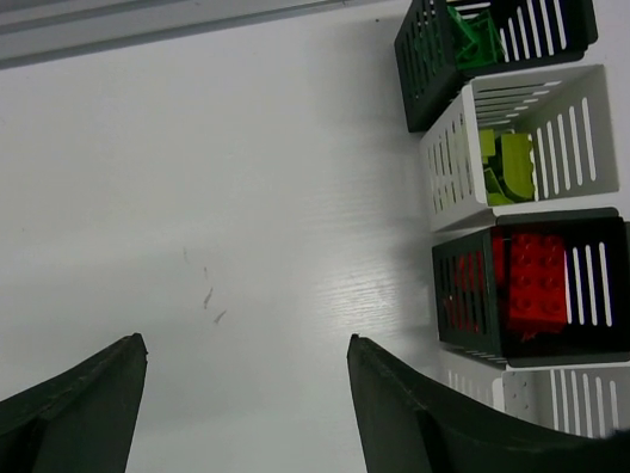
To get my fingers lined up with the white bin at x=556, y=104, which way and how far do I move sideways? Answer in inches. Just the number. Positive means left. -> -7.9
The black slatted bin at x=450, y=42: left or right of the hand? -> right
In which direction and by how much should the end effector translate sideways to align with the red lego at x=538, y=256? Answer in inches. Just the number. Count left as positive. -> -7.3
